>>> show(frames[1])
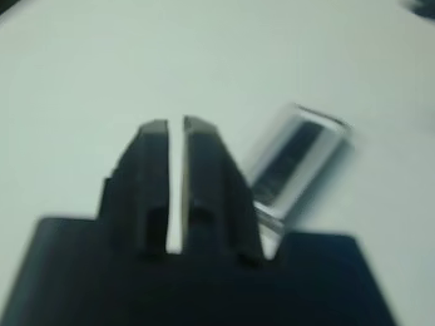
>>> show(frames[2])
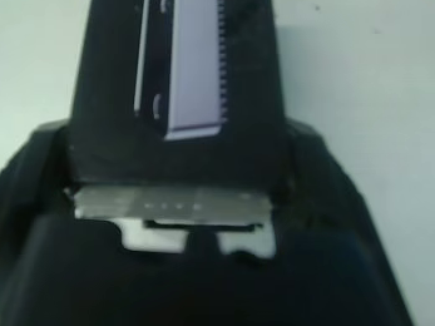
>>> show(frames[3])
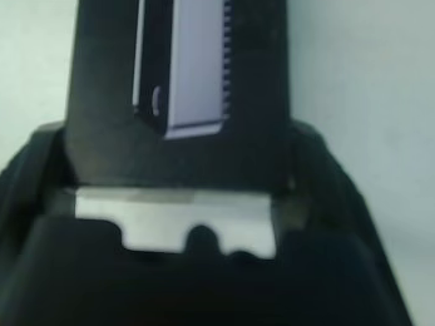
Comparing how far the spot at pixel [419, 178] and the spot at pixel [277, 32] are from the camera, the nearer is the spot at pixel [277, 32].
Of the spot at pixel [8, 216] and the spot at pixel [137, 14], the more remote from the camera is the spot at pixel [137, 14].
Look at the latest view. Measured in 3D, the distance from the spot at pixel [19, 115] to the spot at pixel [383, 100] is 153 millimetres.
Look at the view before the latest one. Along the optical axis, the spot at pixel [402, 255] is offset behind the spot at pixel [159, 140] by 78 millimetres.
